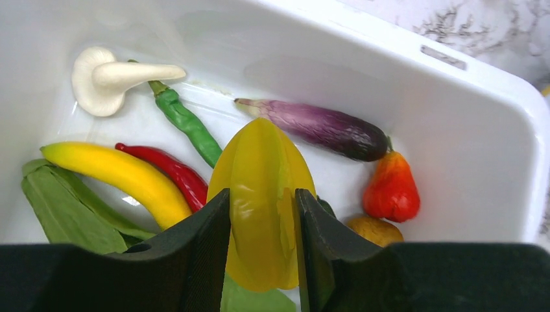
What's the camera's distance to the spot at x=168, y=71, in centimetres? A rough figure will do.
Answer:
27
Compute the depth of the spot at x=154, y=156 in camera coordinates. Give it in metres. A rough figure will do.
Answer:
0.27
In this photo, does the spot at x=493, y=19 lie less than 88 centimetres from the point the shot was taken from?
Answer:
yes
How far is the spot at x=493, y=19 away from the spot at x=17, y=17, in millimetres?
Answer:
533
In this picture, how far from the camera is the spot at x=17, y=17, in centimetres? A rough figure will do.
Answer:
20
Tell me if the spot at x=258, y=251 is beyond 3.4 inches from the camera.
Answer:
yes
